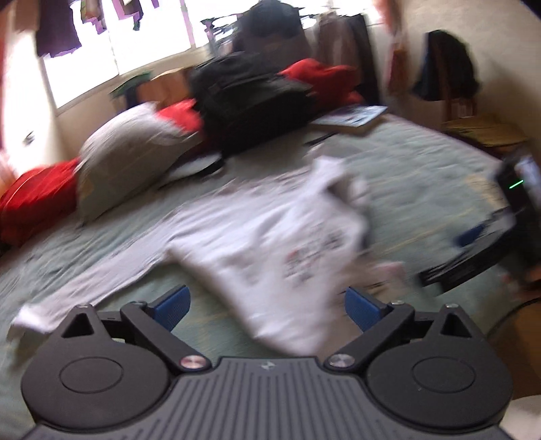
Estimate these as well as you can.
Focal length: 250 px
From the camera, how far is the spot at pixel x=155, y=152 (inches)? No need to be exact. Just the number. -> 26
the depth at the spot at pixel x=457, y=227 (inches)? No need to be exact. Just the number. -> 12
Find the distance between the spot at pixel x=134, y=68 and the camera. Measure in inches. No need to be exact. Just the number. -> 72
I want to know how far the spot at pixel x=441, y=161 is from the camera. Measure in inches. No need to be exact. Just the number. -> 18
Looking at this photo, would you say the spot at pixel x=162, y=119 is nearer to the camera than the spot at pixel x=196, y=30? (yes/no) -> Yes
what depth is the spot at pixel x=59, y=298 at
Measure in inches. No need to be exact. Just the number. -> 14
